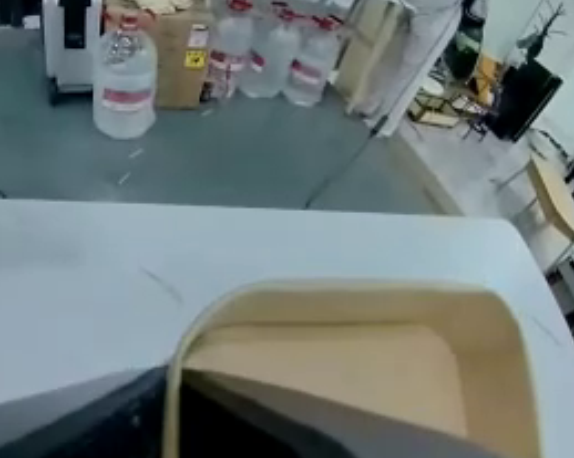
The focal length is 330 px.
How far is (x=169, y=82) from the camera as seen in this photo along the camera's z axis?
1347mm

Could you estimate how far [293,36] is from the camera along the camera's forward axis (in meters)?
1.649

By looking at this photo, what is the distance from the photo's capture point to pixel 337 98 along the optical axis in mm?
2289

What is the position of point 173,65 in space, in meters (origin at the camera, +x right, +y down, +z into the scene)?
(-0.457, -0.716, 1.279)

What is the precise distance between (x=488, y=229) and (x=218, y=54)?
153.2 cm

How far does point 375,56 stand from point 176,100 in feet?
3.822

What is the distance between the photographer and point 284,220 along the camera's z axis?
27.6cm

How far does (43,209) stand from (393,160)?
2189 mm

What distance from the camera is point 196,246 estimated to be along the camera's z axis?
22.8 centimetres

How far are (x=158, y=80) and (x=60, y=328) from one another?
141.4 centimetres

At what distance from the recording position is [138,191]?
46.10 inches

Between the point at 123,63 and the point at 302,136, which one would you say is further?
the point at 302,136

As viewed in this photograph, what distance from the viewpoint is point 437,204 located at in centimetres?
215.4

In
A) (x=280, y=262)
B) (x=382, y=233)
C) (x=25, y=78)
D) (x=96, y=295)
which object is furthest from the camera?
(x=25, y=78)

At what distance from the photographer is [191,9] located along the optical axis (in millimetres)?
1206

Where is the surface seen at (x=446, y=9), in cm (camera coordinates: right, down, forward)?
(91.5, -112.3, 159.8)

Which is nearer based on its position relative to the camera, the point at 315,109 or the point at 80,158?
the point at 80,158

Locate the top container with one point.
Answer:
(377,375)
